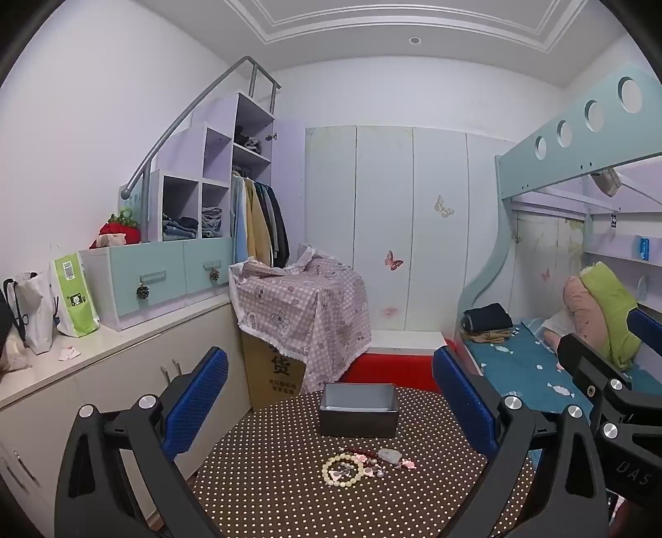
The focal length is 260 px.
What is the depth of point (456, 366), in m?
0.089
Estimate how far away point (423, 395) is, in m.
0.539
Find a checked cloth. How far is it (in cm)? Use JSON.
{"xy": [306, 298], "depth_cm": 109.3}
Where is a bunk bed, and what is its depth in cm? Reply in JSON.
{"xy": [538, 373], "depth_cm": 93.4}
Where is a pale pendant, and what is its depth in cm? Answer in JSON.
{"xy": [390, 455], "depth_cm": 35.3}
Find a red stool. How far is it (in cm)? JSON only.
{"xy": [389, 368], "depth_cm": 148.9}
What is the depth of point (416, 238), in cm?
168.4
